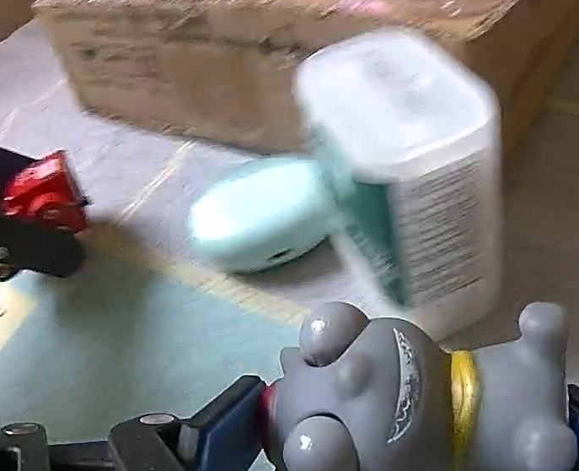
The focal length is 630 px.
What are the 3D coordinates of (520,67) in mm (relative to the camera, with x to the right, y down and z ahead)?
(88, -67, 227)

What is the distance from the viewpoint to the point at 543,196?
238 millimetres

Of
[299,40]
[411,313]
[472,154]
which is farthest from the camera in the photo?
[299,40]

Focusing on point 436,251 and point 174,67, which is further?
point 174,67

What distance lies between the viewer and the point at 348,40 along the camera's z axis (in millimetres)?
196

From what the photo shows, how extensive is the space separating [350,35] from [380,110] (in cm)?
5.6

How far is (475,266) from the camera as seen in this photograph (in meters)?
0.187

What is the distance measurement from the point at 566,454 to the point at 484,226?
8.9 cm

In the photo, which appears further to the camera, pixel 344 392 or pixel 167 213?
pixel 167 213

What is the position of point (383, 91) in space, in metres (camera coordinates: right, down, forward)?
(0.026, -0.041, 0.173)

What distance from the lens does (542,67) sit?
25.5 centimetres

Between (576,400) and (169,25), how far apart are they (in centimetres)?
22.5

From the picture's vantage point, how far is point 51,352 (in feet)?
0.799

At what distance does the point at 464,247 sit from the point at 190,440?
0.108 meters

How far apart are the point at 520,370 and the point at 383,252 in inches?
2.91

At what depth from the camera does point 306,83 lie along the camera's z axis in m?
0.188

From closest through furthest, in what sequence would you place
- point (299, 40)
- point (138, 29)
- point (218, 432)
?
point (218, 432)
point (299, 40)
point (138, 29)

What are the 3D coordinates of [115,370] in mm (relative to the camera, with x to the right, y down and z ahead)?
(-68, 50, 230)

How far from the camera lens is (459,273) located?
0.185 m

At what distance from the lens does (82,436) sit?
213 mm

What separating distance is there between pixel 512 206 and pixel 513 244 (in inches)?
0.79

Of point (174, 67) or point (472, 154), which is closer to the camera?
point (472, 154)

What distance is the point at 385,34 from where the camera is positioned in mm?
193
